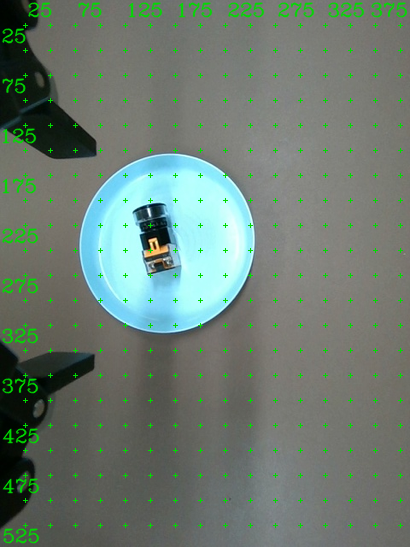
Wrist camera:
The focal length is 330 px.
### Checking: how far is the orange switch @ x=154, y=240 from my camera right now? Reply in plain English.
Looks like 12.5 inches.

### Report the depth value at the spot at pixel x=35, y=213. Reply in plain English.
15.2 inches, roughly.

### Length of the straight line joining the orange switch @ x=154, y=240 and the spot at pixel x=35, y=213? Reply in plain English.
They're about 6.7 inches apart.

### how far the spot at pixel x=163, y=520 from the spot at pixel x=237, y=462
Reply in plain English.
The distance is about 3.8 inches.

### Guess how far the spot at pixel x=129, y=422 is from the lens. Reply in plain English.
About 13.7 inches.

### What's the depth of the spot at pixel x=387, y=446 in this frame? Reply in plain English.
About 12.0 inches from the camera.

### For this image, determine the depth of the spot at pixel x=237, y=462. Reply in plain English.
The depth is 12.8 inches.

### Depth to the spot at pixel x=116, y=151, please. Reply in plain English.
About 14.8 inches.

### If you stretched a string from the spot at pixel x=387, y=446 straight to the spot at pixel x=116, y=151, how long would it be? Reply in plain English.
16.1 inches

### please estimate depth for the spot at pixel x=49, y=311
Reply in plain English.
About 14.7 inches from the camera.

